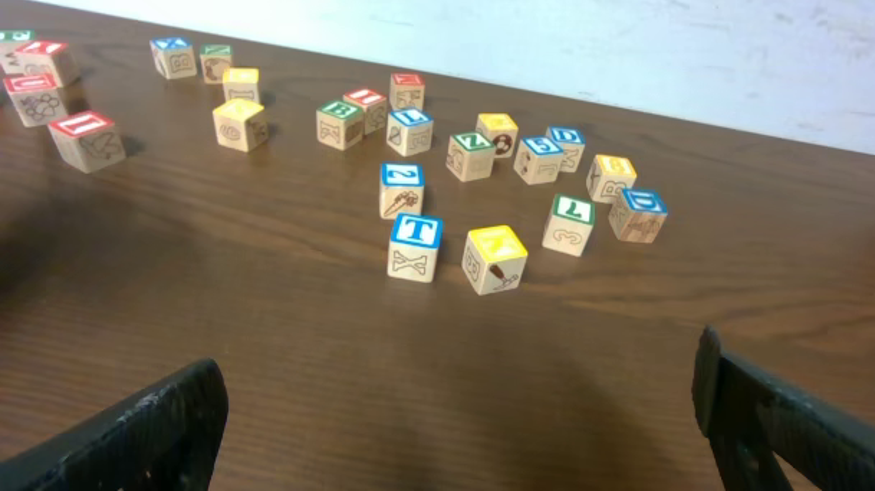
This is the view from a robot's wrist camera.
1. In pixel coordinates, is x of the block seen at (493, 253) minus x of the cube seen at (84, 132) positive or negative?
positive
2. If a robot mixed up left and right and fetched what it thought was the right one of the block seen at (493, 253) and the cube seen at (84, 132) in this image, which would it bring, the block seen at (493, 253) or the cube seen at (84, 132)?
the cube
